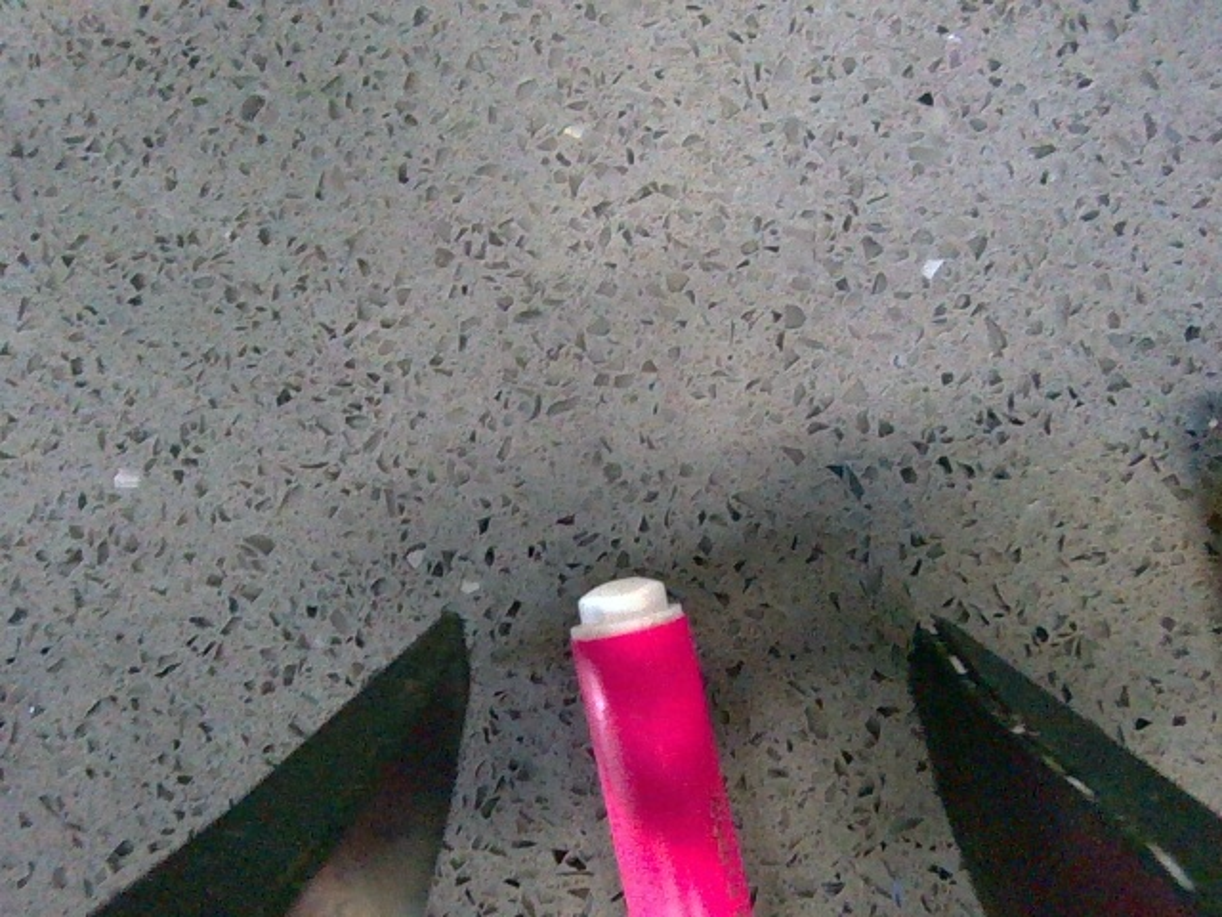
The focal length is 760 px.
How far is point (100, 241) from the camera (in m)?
0.12
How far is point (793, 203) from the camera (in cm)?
11.0
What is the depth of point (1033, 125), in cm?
10.8
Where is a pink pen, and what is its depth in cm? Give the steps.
Pixel: (634, 650)
Endpoints: (598, 766), (714, 741)
Size in pixels = √((714 − 598)² + (766 − 741)²) = 119 px
Real size ≈ 1.5 cm
Depth = focal length × real size ÷ size in pixels = 760 × 1.5 ÷ 119 = 9.6 cm
